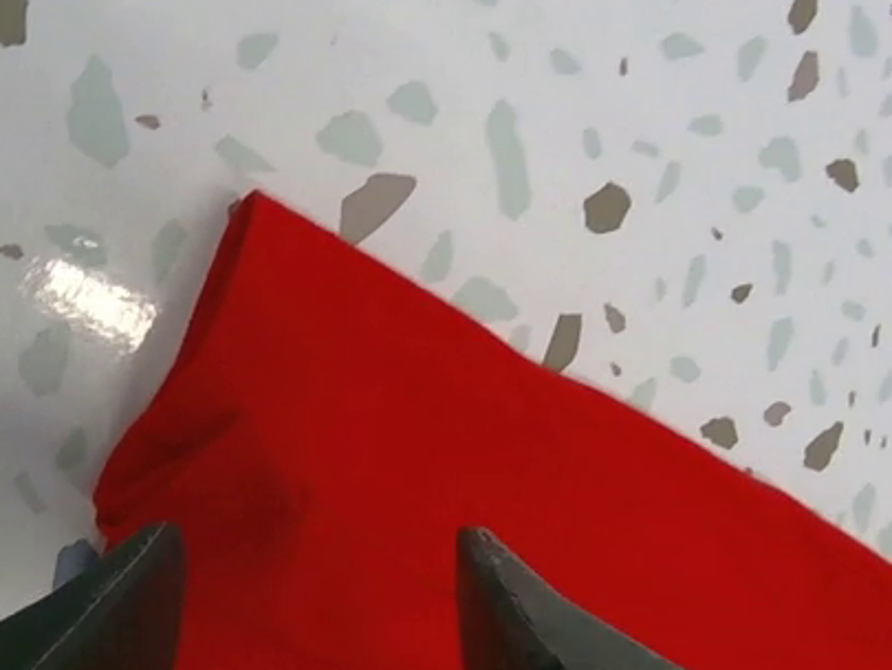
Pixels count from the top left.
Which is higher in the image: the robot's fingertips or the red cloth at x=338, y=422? The red cloth at x=338, y=422.
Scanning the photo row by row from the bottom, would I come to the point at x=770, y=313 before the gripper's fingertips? No.
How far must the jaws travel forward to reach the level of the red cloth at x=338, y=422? 0.060 metres.
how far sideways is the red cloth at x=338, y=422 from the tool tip Right 0.002 metres.
